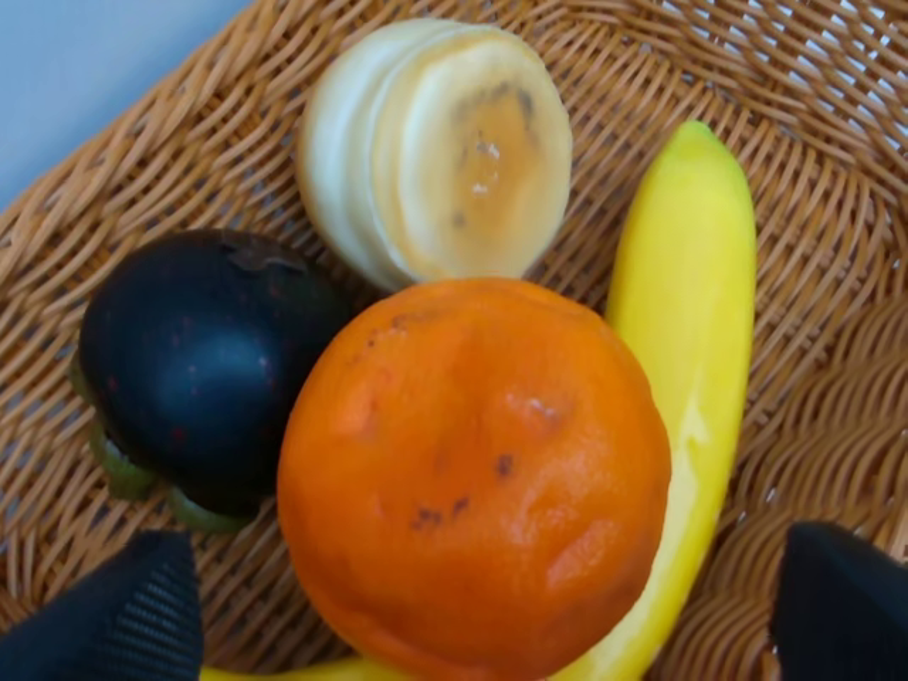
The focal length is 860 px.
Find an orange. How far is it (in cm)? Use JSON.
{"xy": [474, 475], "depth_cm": 13.3}
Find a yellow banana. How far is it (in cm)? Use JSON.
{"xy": [683, 291], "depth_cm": 20.0}
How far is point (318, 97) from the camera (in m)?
0.194
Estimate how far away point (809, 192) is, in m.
0.255
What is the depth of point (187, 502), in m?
0.193
